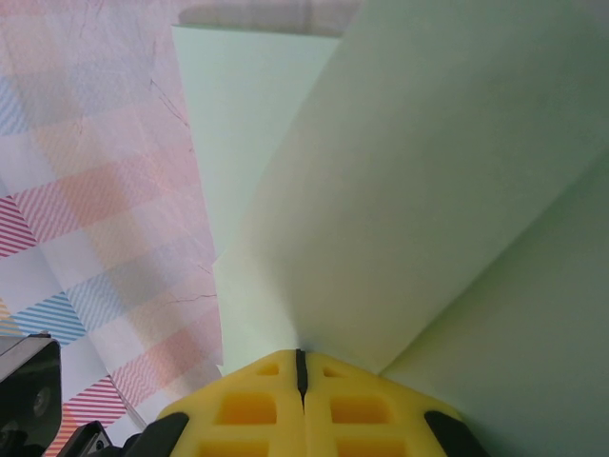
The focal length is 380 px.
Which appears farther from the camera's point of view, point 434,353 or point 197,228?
point 197,228

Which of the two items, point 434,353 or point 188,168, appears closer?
point 434,353

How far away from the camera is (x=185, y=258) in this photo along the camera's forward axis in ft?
0.414

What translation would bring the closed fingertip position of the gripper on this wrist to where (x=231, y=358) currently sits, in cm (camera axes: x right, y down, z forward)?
(-2.6, 1.1, 4.1)

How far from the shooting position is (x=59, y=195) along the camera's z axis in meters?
0.252

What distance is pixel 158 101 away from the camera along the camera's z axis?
0.302 ft

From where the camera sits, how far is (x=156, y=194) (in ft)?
0.395

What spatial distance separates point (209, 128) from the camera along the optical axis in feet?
0.265

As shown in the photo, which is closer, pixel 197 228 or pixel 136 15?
pixel 136 15

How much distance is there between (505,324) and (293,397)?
3.8cm

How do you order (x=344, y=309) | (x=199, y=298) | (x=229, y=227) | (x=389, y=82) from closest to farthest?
(x=389, y=82), (x=344, y=309), (x=229, y=227), (x=199, y=298)

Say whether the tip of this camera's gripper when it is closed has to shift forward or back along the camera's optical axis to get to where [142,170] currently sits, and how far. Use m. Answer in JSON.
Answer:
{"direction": "forward", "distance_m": 0.028}

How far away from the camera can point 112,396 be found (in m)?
0.618

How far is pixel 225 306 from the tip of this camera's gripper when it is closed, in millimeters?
36

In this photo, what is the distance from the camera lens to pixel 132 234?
160 mm

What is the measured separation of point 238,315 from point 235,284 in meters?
0.014

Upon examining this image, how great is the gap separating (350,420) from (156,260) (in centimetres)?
10.9

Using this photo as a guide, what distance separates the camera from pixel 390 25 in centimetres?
4.3

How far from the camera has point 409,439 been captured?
5.6 cm

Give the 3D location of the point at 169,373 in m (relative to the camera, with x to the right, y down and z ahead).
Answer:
(-0.082, 0.091, 0.235)

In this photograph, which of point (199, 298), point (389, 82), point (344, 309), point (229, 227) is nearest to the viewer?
point (389, 82)

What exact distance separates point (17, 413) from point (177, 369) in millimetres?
92

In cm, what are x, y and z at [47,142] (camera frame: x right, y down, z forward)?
(-14.2, -4.9, 20.7)

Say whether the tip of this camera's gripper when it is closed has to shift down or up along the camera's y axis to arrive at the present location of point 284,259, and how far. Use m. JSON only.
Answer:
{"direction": "up", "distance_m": 0.029}

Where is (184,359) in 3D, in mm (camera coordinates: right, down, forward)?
(-59, 66, 190)

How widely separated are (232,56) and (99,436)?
0.203 meters
